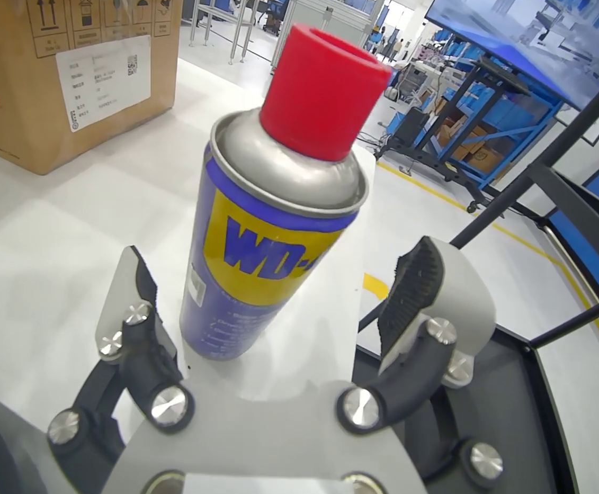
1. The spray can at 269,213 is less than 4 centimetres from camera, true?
nope
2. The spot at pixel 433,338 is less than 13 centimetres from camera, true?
yep
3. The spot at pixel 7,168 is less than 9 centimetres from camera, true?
nope
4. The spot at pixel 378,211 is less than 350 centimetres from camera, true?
yep
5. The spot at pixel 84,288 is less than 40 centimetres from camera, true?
yep
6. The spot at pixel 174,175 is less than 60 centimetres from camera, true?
yep
